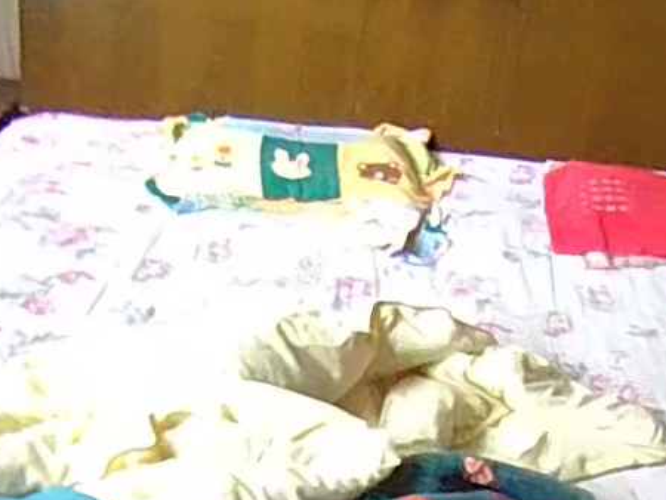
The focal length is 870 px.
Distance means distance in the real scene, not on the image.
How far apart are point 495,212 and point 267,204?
0.448m

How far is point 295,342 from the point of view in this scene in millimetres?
1042

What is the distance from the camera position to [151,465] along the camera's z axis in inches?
34.89

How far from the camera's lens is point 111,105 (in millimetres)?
1909

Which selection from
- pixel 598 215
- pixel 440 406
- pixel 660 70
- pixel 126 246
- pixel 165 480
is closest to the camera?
pixel 165 480

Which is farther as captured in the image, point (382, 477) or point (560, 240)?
point (560, 240)

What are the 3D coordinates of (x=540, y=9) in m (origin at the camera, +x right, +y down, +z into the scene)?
(0.425, -0.485, 1.806)

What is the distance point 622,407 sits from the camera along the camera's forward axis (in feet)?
4.006

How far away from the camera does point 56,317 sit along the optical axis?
1.362 meters

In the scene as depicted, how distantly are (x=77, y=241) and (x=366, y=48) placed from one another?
2.449ft

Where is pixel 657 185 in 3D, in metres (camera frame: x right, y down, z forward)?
(0.642, -0.125, 1.713)

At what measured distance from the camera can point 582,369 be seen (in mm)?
1351

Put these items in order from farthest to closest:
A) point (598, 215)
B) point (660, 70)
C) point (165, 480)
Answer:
point (660, 70) > point (598, 215) > point (165, 480)

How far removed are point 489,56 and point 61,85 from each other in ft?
2.966

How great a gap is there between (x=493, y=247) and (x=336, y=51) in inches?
22.39

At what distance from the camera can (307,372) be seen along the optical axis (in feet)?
3.429

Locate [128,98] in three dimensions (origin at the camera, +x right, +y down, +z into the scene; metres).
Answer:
(-0.435, -0.319, 1.903)

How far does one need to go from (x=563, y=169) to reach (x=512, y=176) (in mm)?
107

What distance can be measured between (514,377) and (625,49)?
0.933 meters

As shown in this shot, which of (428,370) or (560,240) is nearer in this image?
(428,370)

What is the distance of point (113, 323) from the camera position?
1336 mm

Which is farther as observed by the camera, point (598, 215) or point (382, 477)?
point (598, 215)

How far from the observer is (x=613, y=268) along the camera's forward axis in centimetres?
160.2
